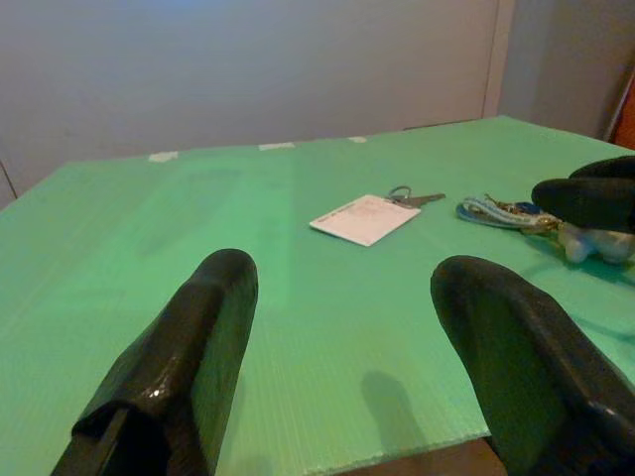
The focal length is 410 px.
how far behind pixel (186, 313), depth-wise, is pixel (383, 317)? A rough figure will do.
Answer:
13 cm
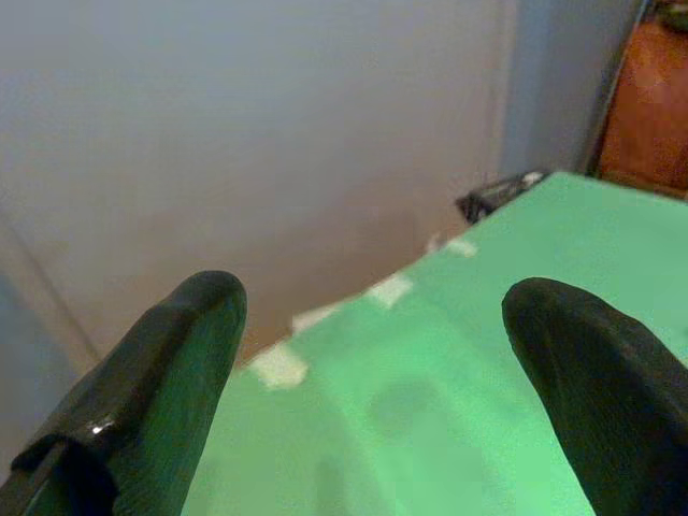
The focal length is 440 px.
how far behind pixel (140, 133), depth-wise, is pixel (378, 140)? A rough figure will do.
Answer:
21 cm
